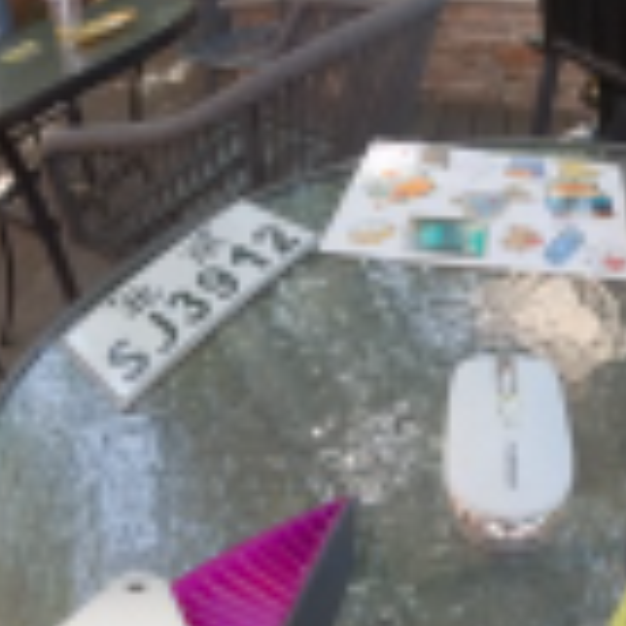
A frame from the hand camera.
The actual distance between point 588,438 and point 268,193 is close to 30.5 centimetres.
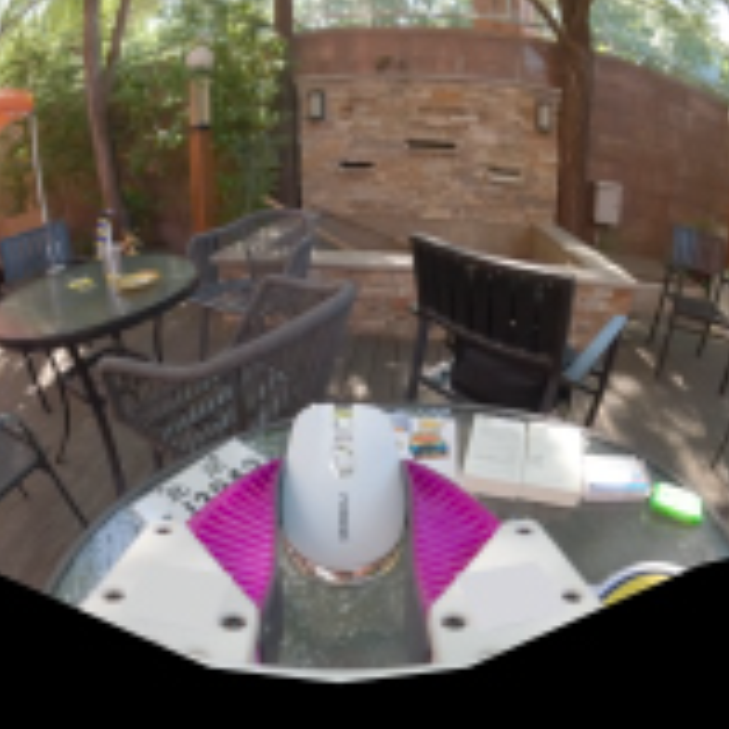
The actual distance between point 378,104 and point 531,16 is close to 201.5 centimetres.
